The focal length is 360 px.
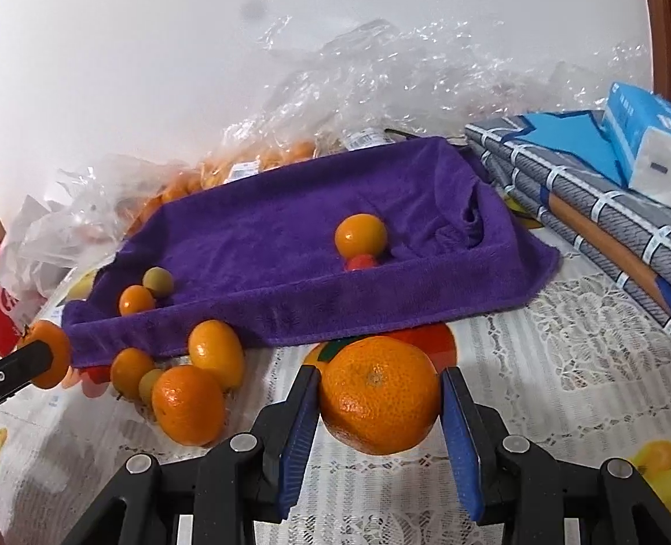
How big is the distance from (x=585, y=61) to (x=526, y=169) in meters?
0.34

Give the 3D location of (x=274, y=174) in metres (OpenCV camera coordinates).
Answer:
(-0.066, -0.104, 0.364)

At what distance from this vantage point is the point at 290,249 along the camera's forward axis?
28.5 centimetres

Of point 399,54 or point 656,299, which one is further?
point 399,54

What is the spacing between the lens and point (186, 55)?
436 millimetres

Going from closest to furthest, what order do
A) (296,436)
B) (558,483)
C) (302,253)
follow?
(558,483) → (296,436) → (302,253)

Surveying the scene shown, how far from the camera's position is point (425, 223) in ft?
0.86

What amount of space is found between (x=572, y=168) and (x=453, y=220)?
0.09 meters

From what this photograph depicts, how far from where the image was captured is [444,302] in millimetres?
181

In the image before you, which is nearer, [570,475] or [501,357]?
[570,475]

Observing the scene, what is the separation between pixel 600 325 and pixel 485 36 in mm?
414

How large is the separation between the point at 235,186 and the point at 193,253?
0.09 metres

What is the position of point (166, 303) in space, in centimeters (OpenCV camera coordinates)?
(-14.2, 2.5, 27.3)

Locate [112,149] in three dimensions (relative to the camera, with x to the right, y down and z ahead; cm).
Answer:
(-41.7, -22.5, 53.5)

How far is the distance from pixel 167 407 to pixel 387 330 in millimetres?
123

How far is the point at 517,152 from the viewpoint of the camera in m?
0.23

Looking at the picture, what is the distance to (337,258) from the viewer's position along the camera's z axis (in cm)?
25.5

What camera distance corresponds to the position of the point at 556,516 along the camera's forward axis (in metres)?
0.04

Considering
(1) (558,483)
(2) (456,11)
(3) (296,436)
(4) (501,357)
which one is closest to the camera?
(1) (558,483)

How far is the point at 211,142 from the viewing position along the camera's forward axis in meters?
0.51

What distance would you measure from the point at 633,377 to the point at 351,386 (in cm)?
13.9

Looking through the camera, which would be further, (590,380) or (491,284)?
(491,284)

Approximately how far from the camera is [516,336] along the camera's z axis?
166 millimetres
